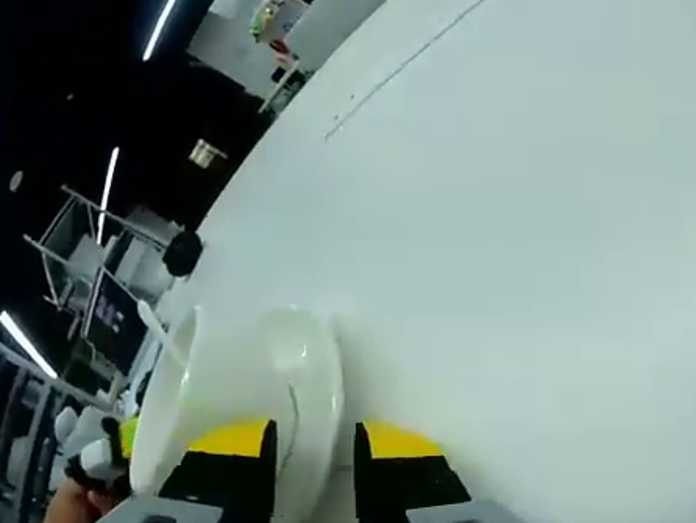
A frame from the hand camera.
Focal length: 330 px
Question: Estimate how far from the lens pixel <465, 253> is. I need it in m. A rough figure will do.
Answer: 0.13m

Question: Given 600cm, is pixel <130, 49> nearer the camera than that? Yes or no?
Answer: yes

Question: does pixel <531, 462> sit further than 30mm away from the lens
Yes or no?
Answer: yes

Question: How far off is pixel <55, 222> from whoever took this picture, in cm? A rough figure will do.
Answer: 184cm

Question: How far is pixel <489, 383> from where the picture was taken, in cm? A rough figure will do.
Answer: 10cm

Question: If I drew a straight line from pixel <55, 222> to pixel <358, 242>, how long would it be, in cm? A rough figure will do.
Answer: 284cm

